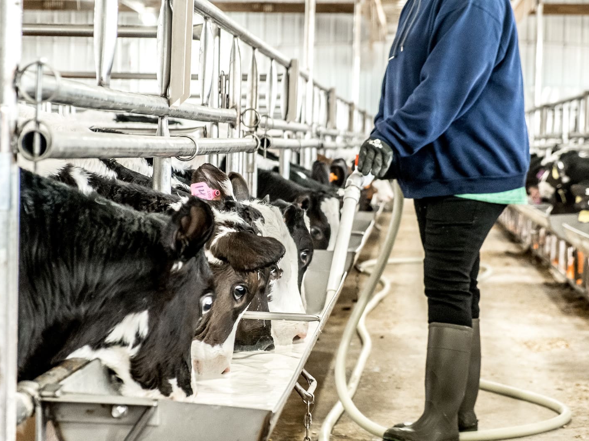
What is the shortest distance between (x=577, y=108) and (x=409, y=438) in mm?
9467

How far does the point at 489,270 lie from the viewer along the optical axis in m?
6.90

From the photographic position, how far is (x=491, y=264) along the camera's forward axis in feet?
26.0

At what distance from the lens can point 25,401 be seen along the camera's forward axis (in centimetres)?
131

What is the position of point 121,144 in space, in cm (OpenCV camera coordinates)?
(-34, -15, 145)

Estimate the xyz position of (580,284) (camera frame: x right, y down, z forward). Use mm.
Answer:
(2258, 510, 5763)

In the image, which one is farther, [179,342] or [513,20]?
[513,20]

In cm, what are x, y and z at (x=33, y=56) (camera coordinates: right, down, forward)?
(-535, -337, 1506)

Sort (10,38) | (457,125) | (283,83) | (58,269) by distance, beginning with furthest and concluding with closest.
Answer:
1. (283,83)
2. (457,125)
3. (58,269)
4. (10,38)

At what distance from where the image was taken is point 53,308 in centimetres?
146

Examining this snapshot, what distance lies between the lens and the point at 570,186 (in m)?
7.91

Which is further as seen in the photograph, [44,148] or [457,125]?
[457,125]

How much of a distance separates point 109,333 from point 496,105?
156 centimetres

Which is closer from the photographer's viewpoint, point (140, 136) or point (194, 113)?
point (140, 136)

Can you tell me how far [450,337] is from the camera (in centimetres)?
249

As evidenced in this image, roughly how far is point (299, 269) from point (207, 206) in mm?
1423

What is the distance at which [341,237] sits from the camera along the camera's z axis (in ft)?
9.02

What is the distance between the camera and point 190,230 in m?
1.56

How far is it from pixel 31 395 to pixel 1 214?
14.6 inches

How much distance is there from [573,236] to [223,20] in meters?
3.89

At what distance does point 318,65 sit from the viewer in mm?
19559

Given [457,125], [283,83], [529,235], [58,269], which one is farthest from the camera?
[529,235]

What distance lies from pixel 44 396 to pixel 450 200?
5.13 ft
